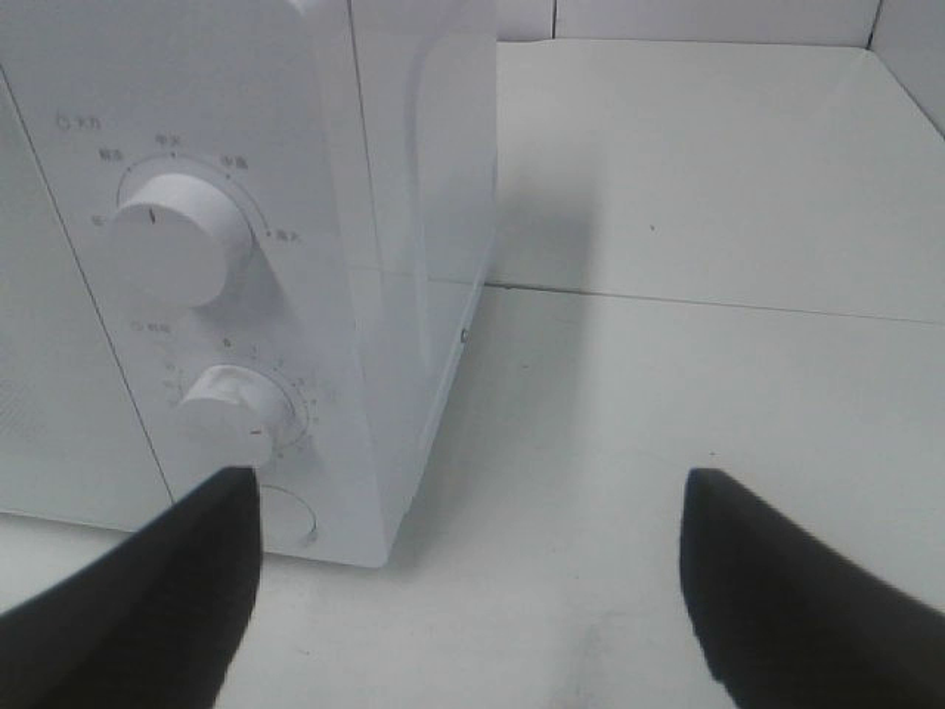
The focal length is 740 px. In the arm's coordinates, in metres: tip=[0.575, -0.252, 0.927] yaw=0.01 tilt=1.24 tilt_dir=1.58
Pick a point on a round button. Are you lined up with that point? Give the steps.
Round button: at (179, 235)
Spot straight below the gripper: below the picture
Gap right in the picture: about -0.083 m
Gap up in the picture: about 0.109 m
Picture right, in the arm's axes = (cos(yaw), sin(yaw)) = (cos(0.01), sin(0.01)) = (1.000, 0.010)
Picture up, in the arm's axes = (-sin(yaw), cos(yaw)) = (-0.010, 1.000)
Move = gap right * picture right + gap up * picture up = -0.083 * (1.000, 0.010) + 0.109 * (-0.010, 1.000) = (-0.084, 0.108) m
Target = tip + move = (0.575, -0.252) + (-0.084, 0.108) = (0.491, -0.144) m
Distance to move = sqrt((-0.084)^2 + 0.108^2) = 0.137 m
Lined up (within 0.02 m)? 0.137 >= 0.02, so no
